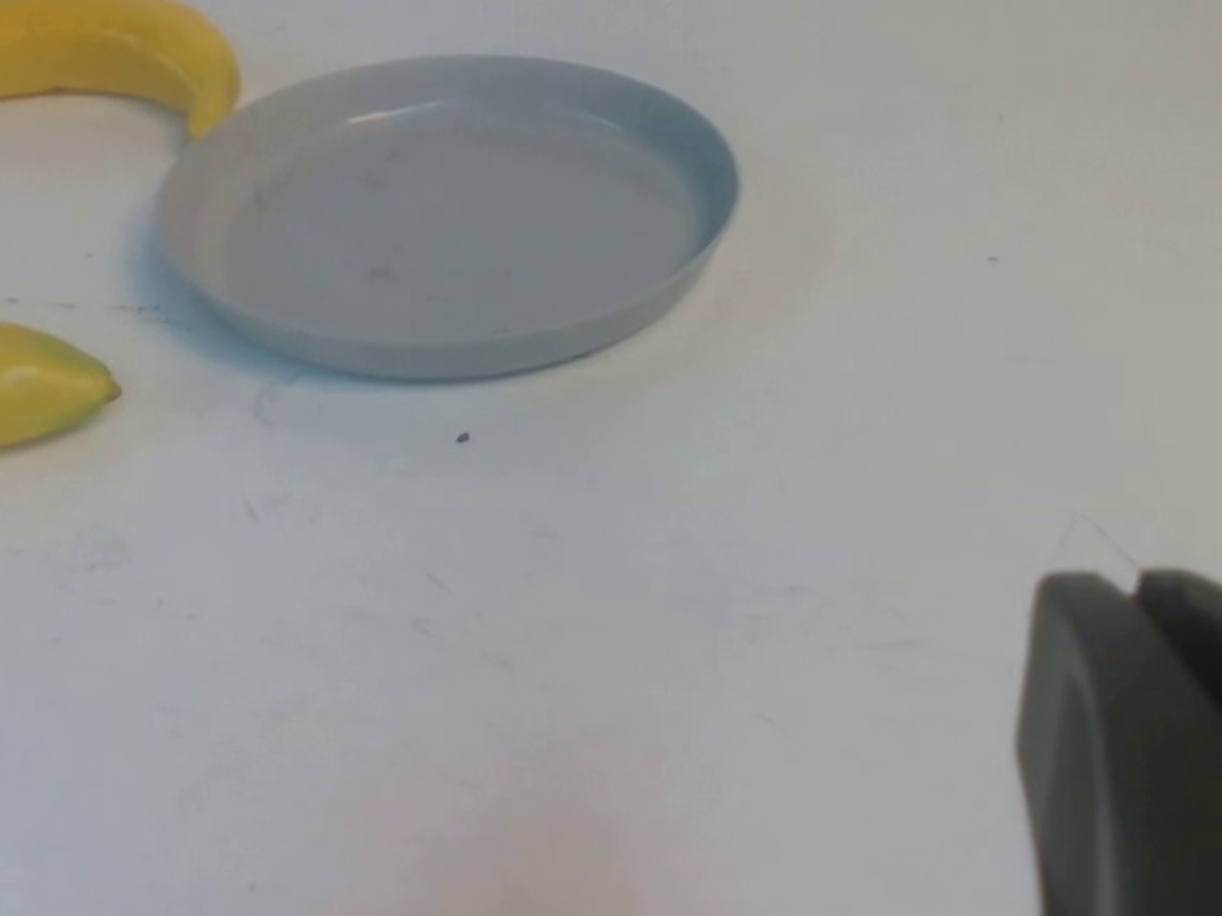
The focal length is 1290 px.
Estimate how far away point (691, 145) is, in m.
0.486
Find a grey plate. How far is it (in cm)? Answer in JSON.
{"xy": [466, 215], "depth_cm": 46.2}
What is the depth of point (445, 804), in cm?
28.0
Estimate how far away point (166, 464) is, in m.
0.362
